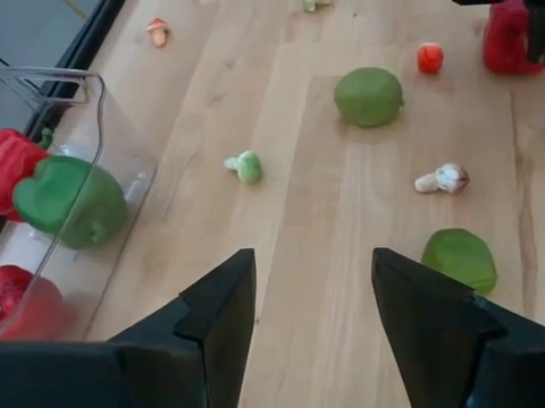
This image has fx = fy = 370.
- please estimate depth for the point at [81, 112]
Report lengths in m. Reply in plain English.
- The camera is separated from the point at [81, 112] by 0.451 m.
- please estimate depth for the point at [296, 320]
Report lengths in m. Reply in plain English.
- The camera is separated from the point at [296, 320] by 0.285 m.
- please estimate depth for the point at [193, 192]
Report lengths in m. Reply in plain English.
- The camera is separated from the point at [193, 192] by 0.362 m.
